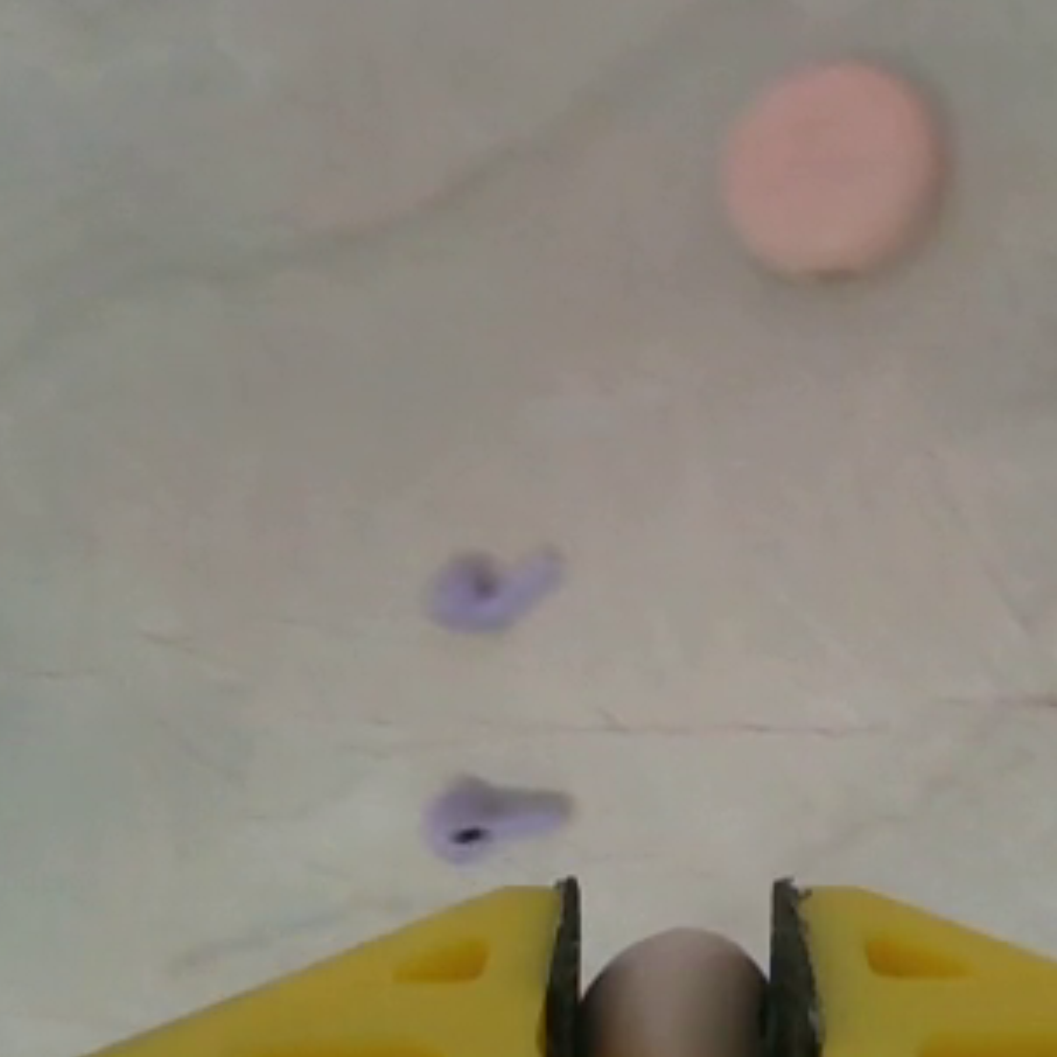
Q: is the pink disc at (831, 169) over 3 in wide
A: No.
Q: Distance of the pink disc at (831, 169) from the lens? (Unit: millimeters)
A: I'd say 299 mm.
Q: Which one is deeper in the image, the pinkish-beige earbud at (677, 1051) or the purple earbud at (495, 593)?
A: The purple earbud is the more distant one.
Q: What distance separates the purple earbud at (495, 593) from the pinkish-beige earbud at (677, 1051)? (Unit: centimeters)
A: About 25 cm.
